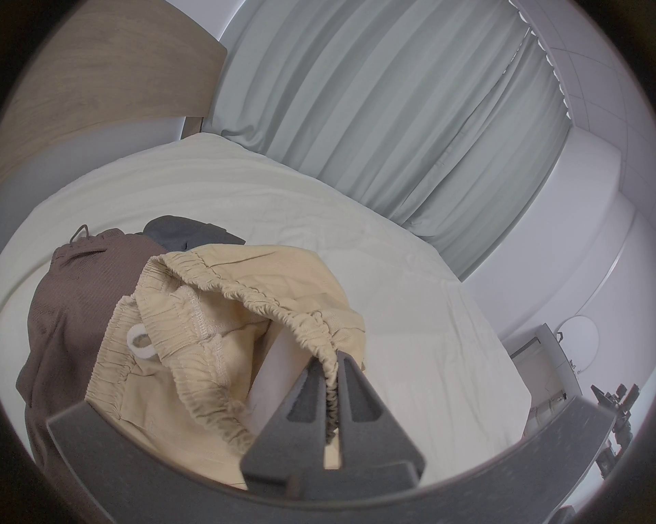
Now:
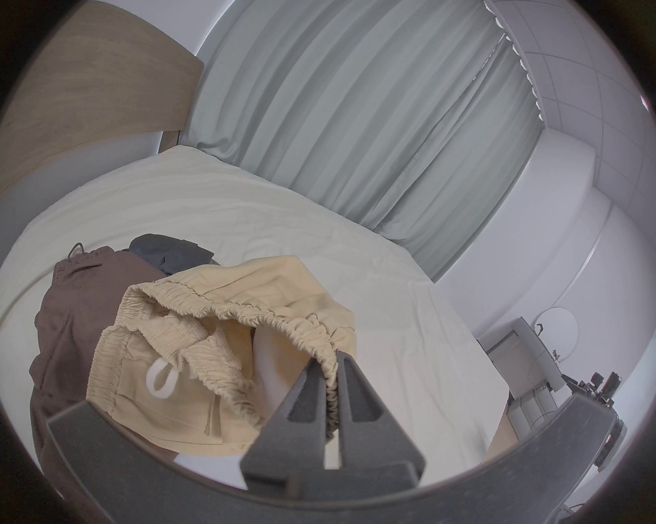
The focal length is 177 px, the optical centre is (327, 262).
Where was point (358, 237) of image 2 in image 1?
[388, 232]
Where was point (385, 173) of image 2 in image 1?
[416, 165]
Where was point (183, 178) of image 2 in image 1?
[208, 162]
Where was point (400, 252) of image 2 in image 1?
[429, 249]
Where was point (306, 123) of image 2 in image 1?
[336, 111]
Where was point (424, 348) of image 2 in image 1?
[462, 353]
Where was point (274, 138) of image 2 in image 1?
[302, 126]
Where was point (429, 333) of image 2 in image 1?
[465, 336]
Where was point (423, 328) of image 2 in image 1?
[459, 331]
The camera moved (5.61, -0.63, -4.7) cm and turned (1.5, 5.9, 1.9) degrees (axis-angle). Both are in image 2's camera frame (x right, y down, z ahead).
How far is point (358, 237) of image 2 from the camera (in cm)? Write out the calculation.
In image 1: (388, 232)
Lens distortion: small
With the camera's turn undone = (388, 232) rotated by (-1.5, -5.9, -1.9) degrees = (367, 236)
Shift in x = 367 - 358 = 9 px, too small to triangulate
Estimated depth ≈ 104.3 cm
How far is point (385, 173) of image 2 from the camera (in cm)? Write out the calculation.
In image 1: (416, 165)
Lens distortion: too large to triangulate
Estimated depth ≈ 116.7 cm
